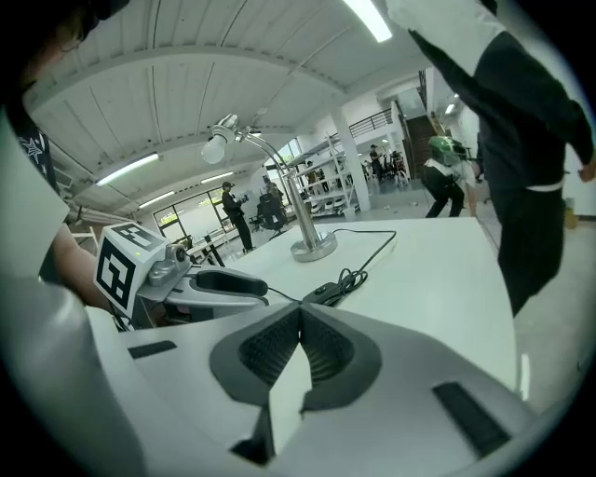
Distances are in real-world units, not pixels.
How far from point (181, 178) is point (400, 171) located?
6.65 m

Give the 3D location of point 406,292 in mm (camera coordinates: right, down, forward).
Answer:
(162, 83, 177)

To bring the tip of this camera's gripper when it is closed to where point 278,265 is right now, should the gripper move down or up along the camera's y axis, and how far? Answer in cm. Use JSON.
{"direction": "down", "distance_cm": 3.6}

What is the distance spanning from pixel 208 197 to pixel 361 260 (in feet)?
22.68

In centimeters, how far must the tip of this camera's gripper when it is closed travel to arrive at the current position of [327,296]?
10.8

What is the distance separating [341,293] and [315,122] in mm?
4474

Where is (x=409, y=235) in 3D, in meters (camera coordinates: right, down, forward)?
(0.279, -0.006, 0.307)

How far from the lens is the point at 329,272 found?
0.31m

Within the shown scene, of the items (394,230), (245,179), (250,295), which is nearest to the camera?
(250,295)

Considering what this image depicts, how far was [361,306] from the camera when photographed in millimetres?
193

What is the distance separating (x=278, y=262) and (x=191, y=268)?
30.7 cm

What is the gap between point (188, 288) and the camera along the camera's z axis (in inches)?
4.92

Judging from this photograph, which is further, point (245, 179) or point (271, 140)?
point (245, 179)

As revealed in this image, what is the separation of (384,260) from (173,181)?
578.5 cm

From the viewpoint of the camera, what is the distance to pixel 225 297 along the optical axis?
13.0cm

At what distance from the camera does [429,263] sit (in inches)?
7.88

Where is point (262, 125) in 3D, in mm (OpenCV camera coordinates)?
(-964, -2882, 2996)

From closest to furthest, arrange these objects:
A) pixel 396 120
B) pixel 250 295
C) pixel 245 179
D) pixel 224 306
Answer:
pixel 224 306, pixel 250 295, pixel 396 120, pixel 245 179

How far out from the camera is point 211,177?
4.68 meters

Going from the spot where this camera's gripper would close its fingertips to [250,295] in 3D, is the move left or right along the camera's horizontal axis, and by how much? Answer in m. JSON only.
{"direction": "left", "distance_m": 0.047}

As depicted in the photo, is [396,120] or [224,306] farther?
[396,120]

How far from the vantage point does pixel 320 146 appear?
3.07m

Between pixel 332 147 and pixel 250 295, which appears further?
pixel 332 147

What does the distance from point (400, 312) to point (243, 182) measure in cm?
668.4

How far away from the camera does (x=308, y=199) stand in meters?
4.05

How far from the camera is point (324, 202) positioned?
12.974 feet

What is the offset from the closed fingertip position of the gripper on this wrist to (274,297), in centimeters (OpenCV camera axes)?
(-4.9, 7.9, 18.6)
